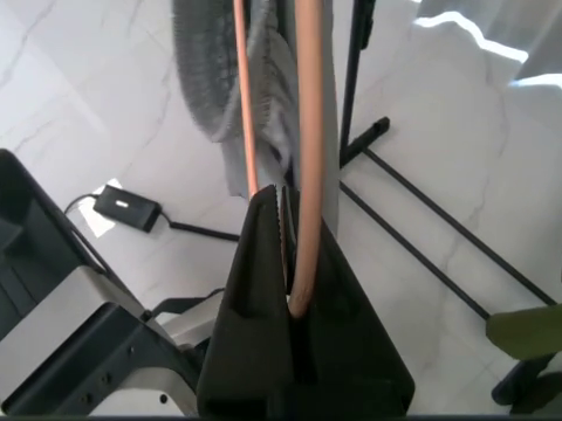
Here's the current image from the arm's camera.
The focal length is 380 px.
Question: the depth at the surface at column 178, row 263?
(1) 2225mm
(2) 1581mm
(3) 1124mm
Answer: 3

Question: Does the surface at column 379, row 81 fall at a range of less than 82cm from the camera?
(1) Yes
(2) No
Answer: 2

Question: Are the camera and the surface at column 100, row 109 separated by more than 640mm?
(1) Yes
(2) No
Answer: 1

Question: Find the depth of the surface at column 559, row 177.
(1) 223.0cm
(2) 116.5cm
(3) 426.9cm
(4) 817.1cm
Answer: 2

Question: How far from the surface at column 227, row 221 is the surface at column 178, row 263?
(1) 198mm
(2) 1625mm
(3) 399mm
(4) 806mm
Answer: 1

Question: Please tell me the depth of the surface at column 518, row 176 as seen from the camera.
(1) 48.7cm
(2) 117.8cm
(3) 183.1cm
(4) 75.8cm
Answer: 2

